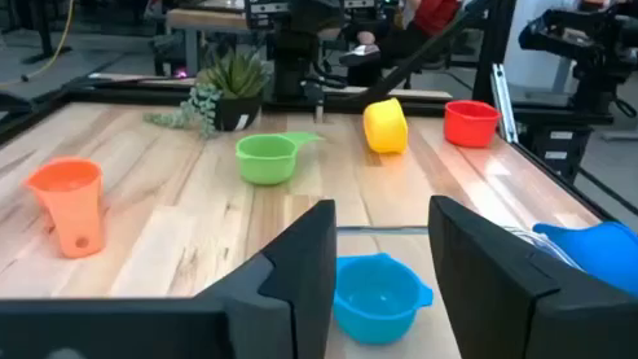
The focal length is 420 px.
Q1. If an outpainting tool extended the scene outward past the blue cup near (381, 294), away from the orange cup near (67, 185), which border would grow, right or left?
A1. Right.

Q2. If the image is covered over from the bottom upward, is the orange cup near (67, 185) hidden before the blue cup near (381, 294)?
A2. No.

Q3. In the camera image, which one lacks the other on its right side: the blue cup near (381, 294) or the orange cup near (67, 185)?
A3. The blue cup.

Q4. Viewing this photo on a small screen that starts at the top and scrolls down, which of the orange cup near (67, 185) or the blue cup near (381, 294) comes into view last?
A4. The blue cup.

